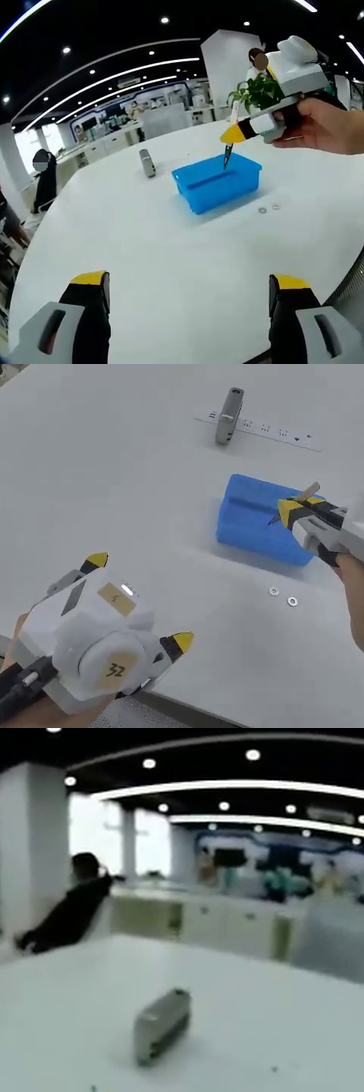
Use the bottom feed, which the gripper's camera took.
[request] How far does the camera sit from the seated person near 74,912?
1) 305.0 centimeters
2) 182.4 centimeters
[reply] 2
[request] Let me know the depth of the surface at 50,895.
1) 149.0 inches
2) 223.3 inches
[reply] 1
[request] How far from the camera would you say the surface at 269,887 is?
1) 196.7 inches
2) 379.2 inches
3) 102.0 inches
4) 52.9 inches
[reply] 1
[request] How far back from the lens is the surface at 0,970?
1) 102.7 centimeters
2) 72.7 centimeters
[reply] 2
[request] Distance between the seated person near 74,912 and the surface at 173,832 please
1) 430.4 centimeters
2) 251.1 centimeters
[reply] 1
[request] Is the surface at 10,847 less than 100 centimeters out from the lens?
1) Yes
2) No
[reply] 2
